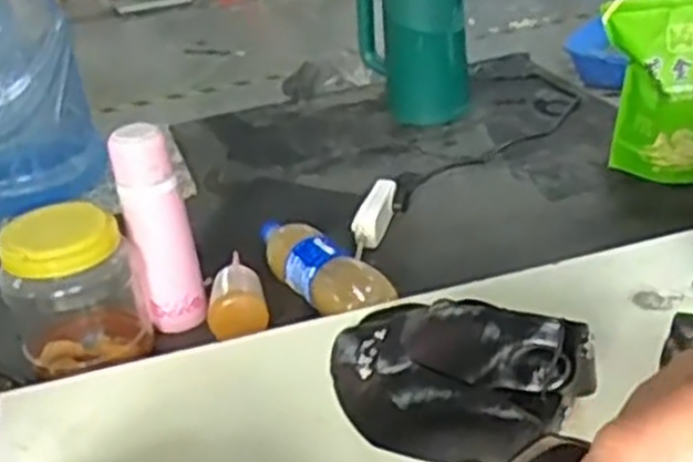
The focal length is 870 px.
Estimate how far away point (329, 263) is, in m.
0.99
